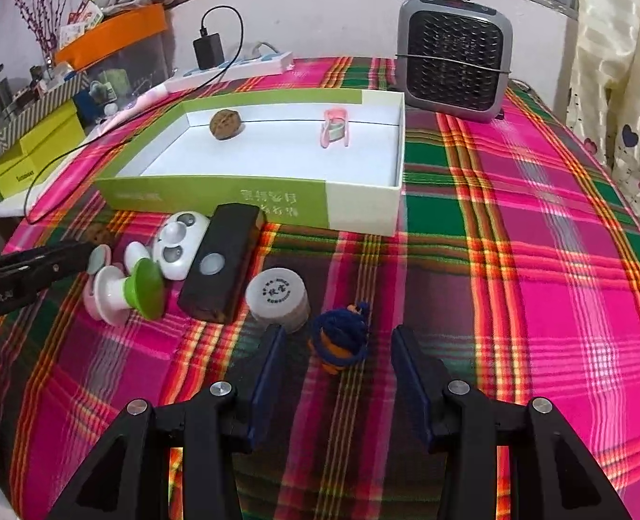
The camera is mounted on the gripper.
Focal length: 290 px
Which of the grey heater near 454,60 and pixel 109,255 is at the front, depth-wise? Pixel 109,255.
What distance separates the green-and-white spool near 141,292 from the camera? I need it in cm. Looks like 12.6 centimetres.
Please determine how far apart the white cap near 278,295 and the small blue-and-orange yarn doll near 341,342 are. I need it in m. My estimate is 0.034 metres.
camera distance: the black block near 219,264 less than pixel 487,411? nope
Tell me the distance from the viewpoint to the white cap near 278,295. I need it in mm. 125 millimetres from the camera.
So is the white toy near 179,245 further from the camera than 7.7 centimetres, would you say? yep
